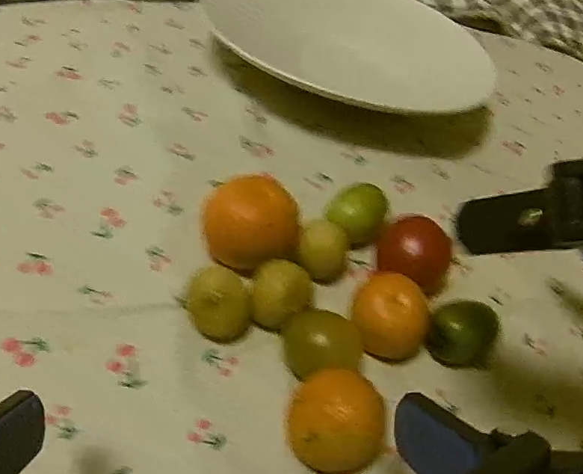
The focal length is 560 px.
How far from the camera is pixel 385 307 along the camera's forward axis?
0.222 m

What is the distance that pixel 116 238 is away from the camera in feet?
0.796

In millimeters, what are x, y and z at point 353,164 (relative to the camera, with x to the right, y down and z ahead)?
(36, -41, 316)

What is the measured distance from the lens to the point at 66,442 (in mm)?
174

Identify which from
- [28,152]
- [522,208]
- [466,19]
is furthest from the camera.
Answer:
[466,19]

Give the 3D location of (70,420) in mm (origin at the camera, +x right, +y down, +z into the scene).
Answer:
(-78, 65, 180)

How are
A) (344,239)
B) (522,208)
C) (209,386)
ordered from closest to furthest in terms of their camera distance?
(522,208), (209,386), (344,239)

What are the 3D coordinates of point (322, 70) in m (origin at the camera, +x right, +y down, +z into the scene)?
(0.024, -0.118, 0.384)

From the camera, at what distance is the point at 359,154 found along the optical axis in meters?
0.323

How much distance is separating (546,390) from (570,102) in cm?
33.0

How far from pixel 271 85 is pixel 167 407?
234 millimetres

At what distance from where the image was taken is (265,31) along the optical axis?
386 mm

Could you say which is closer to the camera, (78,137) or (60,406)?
(60,406)

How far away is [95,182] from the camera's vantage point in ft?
0.873

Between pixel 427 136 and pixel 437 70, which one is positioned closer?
pixel 427 136

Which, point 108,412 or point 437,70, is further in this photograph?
point 437,70

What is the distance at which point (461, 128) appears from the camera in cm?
37.6

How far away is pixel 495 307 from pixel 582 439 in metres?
0.078

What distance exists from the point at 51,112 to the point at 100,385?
180 mm

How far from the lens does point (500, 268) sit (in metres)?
0.282

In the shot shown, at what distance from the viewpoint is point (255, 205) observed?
0.758 feet

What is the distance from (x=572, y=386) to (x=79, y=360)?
0.222 meters

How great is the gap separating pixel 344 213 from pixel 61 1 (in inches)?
11.79
